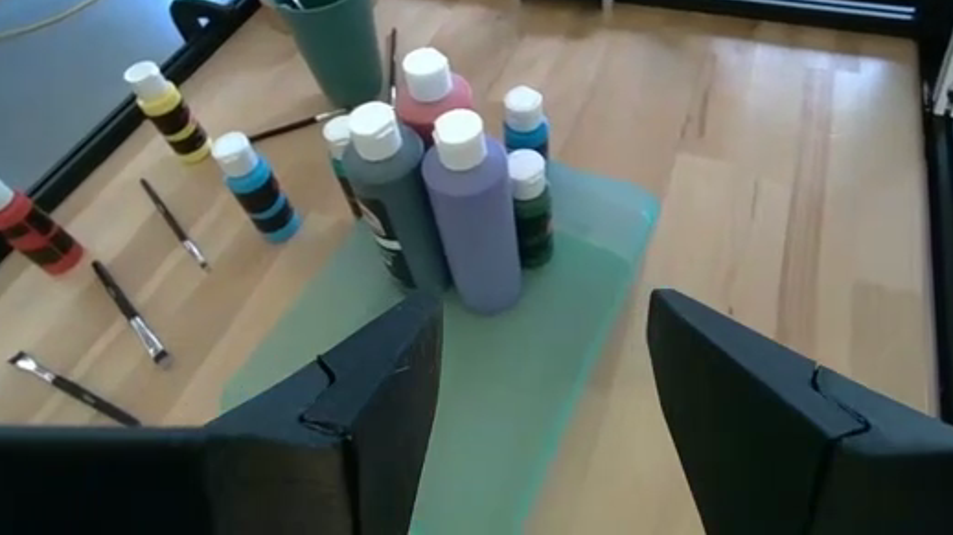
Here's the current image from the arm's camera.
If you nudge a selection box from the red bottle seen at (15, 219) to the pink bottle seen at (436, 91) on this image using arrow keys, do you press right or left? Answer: right
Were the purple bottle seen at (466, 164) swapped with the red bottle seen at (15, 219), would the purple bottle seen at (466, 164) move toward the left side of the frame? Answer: yes
